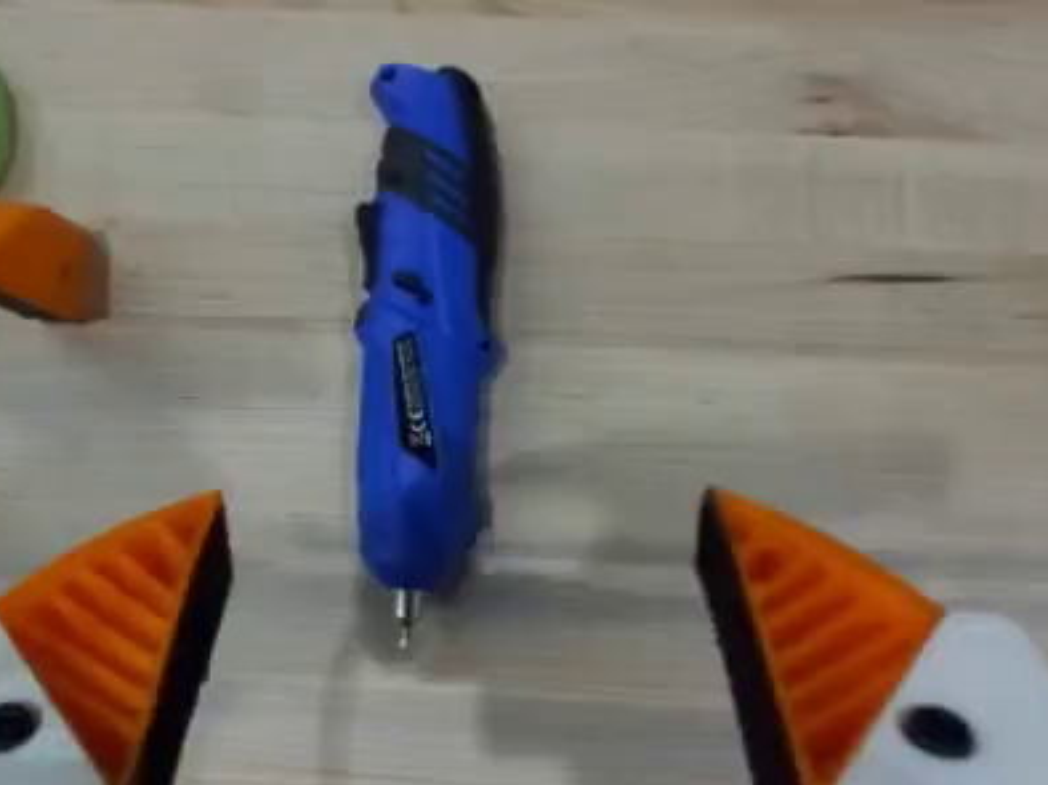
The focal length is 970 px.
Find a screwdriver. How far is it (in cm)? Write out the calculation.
Position in the image: (421, 320)
Edges: (428, 67), (428, 592)
Span in the image = 592 - 67 = 525 px
Actual span ≈ 20.0 cm
Depth = focal length * actual span / span in the image = 970 * 20.0 / 525 = 37.0 cm
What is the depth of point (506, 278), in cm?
40.4
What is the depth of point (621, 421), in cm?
40.0
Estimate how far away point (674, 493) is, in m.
0.40
